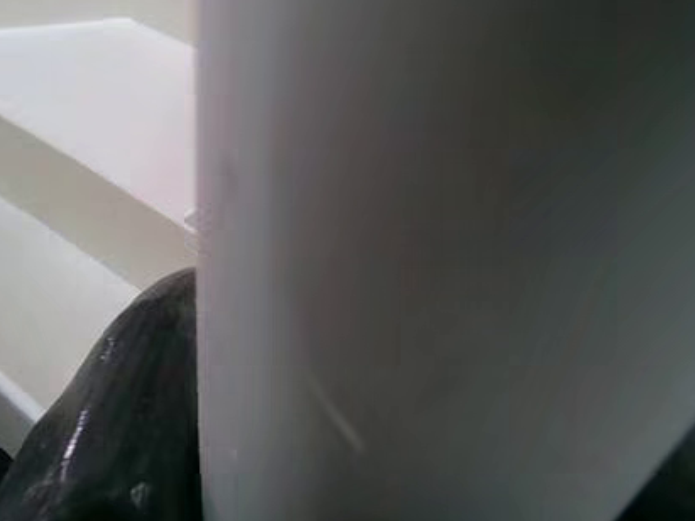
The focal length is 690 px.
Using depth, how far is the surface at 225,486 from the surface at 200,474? 0.4 cm
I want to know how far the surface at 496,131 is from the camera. 4.6 cm
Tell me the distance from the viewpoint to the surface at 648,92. 4.4 cm
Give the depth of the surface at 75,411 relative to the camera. 6.0 cm
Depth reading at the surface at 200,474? 6.3 cm
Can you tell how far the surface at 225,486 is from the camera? 6.1 cm
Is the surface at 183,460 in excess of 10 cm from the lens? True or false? False
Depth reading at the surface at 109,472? 5.7 cm
